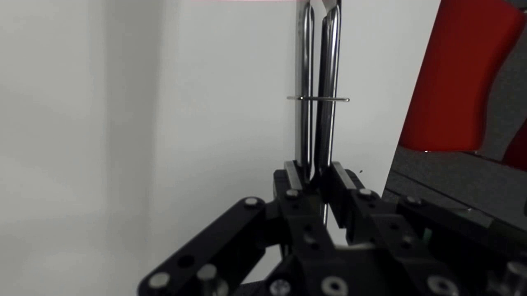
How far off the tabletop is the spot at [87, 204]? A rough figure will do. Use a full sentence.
The spot at [87, 204] is 0 mm above the tabletop.
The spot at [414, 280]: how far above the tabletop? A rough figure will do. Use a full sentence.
Measured up from the tabletop, the spot at [414, 280] is at 183 mm.
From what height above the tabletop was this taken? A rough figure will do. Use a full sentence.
The camera is 218 mm above the tabletop.
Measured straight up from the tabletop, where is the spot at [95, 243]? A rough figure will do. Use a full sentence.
The spot at [95, 243] is 0 mm above the tabletop.
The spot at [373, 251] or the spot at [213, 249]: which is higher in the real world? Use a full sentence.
Of the spot at [373, 251] and the spot at [213, 249], the spot at [373, 251] is higher.
